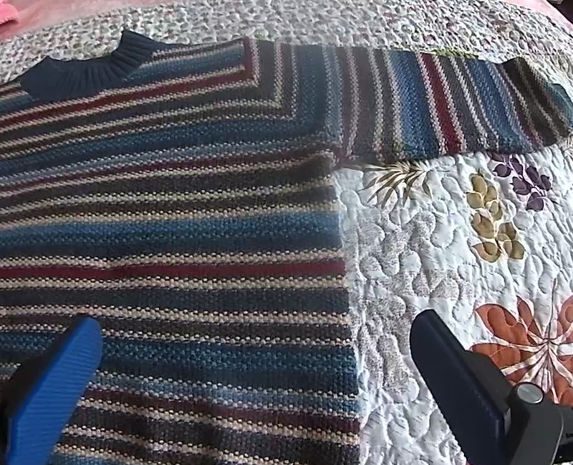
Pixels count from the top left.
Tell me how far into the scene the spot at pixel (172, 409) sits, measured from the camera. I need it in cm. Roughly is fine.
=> 23 cm
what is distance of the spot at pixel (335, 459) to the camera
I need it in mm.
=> 217 mm
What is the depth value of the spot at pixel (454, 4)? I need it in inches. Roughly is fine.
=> 19 in
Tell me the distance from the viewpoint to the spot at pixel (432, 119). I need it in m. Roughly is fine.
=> 0.36 m
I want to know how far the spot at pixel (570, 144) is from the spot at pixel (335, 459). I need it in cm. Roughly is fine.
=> 43 cm
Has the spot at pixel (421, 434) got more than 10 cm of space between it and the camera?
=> yes
